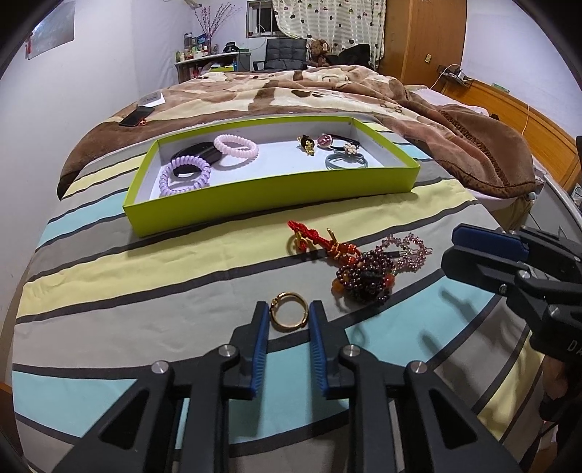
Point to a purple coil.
<186, 174>
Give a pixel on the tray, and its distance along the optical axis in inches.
<254, 193>, 6.4 inches
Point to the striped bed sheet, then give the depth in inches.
<146, 290>, 5.1 inches
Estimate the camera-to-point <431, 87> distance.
45.7 inches.
